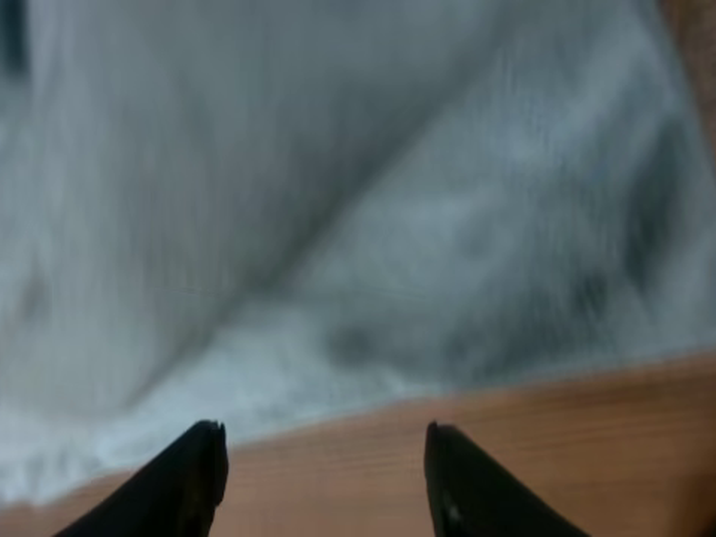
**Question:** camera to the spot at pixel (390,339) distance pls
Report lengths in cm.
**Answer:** approximately 10.4 centimetres

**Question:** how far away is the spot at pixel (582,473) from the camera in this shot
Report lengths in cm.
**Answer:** approximately 12.0 centimetres

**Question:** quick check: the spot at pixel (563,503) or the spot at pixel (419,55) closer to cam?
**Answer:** the spot at pixel (419,55)

